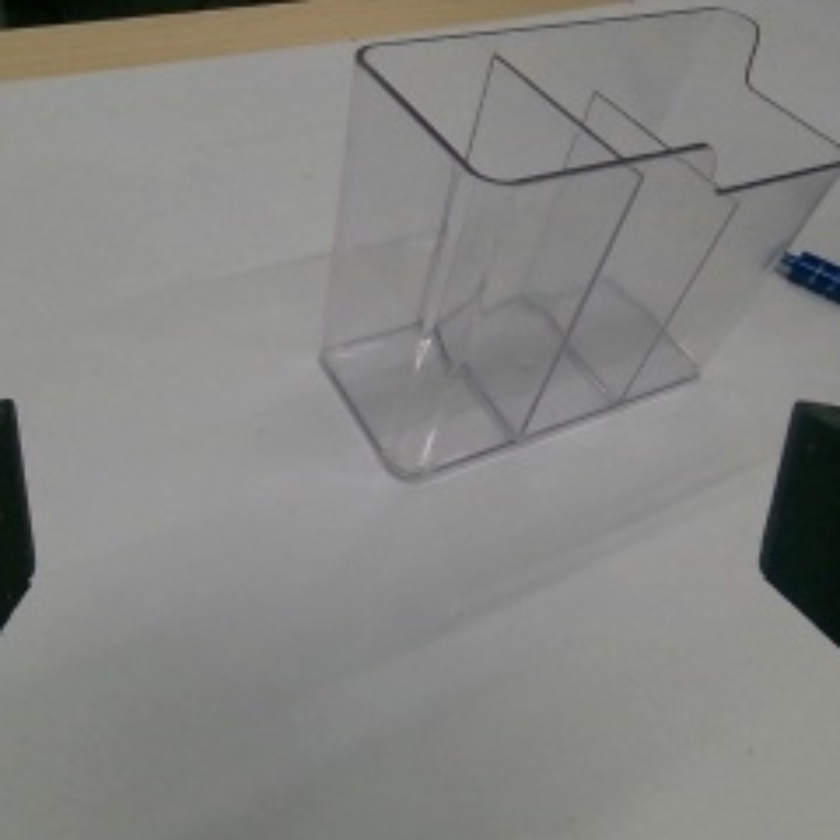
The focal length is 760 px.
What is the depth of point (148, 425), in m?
0.228
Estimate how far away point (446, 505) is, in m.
0.222
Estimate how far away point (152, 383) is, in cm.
23.8
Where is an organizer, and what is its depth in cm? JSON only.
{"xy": [586, 187], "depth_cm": 15.8}
